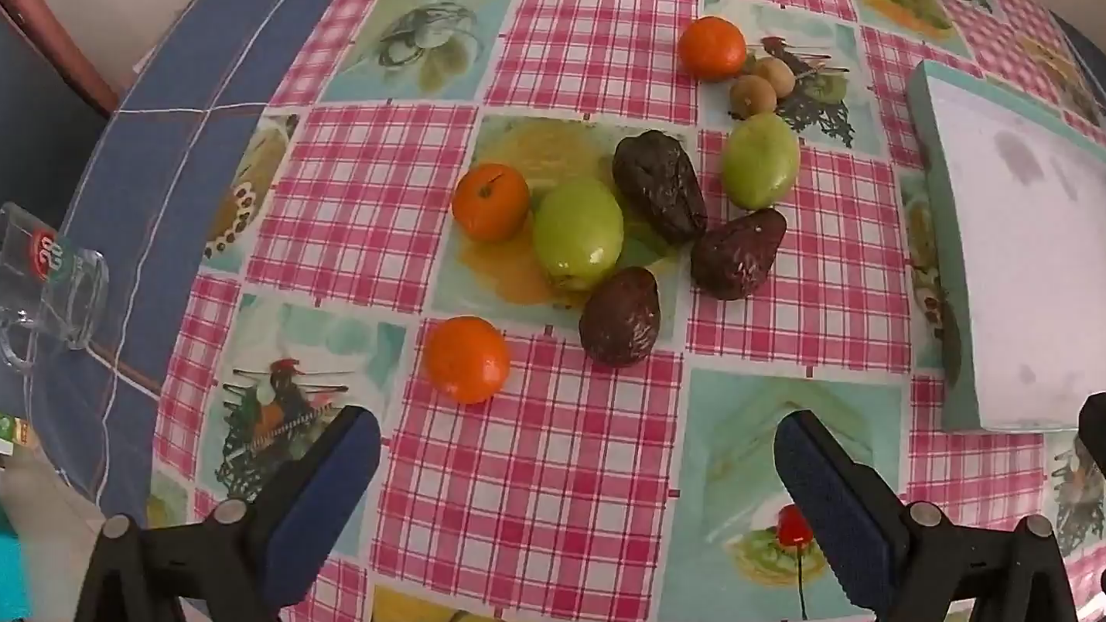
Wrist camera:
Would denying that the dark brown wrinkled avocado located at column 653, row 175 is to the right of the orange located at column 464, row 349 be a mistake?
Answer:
Yes.
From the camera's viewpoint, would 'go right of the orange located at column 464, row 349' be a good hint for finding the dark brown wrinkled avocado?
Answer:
Yes.
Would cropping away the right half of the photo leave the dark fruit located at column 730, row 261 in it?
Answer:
No.
